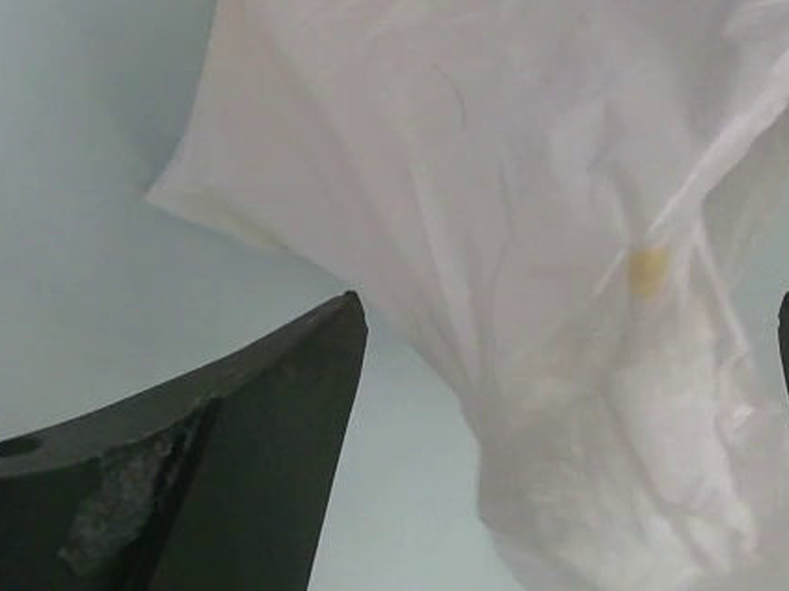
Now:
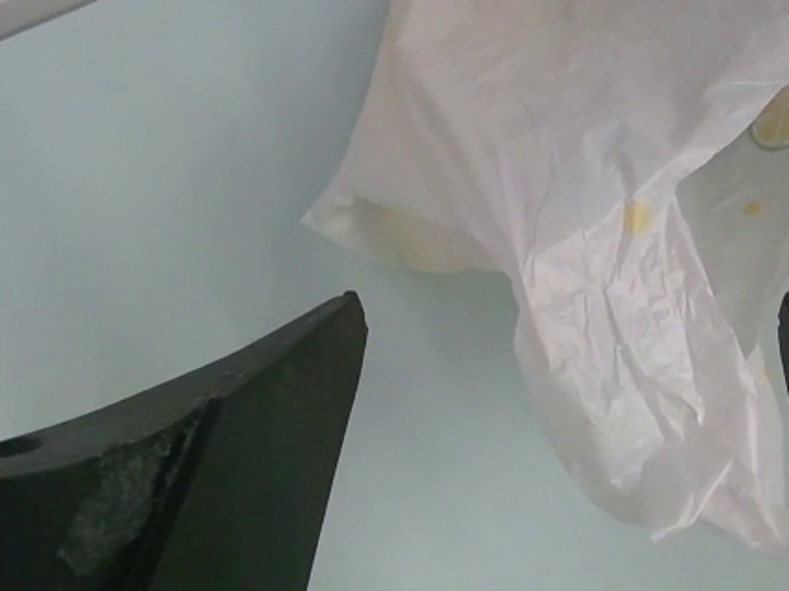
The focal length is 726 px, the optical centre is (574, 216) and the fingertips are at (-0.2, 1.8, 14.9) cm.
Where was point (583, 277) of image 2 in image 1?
[575, 382]
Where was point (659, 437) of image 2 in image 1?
[694, 572]
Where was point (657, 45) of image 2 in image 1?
out of view
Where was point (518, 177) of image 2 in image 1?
[453, 221]
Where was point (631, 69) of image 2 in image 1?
[605, 0]
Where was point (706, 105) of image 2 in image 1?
[732, 46]
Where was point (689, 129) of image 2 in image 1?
[716, 102]
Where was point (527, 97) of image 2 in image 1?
[450, 61]
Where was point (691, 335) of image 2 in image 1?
[725, 423]
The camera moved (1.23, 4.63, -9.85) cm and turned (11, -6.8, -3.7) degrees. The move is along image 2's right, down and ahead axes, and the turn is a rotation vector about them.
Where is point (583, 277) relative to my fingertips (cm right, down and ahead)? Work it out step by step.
Same point in image 1: (575, 382)
Lens distortion: small
Corrected for the turn = (575, 382) rotated by (-11, 6.8, 3.7) degrees = (648, 542)
Disparity in y = 542 - 277 = 265 px
Pixels from centre = 542 - 216 = 326 px
Depth = (focal length × move down - pixels from centre × move ahead) / disparity = (726 × 4.63 - 326 × (-9.85)) / 265 = (3361.38 - (-3211.1)) / 265 = 6572.48 / 265 = 24.8 cm
Right of the camera = (x - centre x) × depth / focal length = (583 - 574) × 24.8 / 726 = 0.3 cm
Down from the camera = (y - centre y) × depth / focal length = (277 - 216) × 24.8 / 726 = 2.1 cm
Offset = (right, down, depth) - fingertips = (0.3, 2.1, 24.8) - (-0.2, 1.8, 14.9) = (0.5, 0.3, 9.9) cm
If I closed now, would that point be between the fingertips? no
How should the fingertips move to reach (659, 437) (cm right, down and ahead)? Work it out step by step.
Same point in image 1: (694, 572)
Lens distortion: small
Corrected for the turn = (694, 572) rotated by (-11, 6.8, 3.7) degrees = (775, 791)
Disparity in y = 791 - 437 = 354 px
Pixels from centre = 791 - 216 = 575 px
Depth = (focal length × move down - pixels from centre × move ahead) / disparity = (726 × 4.63 - 575 × (-9.85)) / 354 = (3361.38 - (-5663.75)) / 354 = 9025.13 / 354 = 25.5 cm
Right of the camera = (x - centre x) × depth / focal length = (659 - 574) × 25.5 / 726 = 3.0 cm
Down from the camera = (y - centre y) × depth / focal length = (437 - 216) × 25.5 / 726 = 7.8 cm
Offset = (right, down, depth) - fingertips = (3.0, 7.8, 25.5) - (-0.2, 1.8, 14.9) = (3.2, 6.0, 10.6) cm
If I closed now, would that point be between the fingertips? no
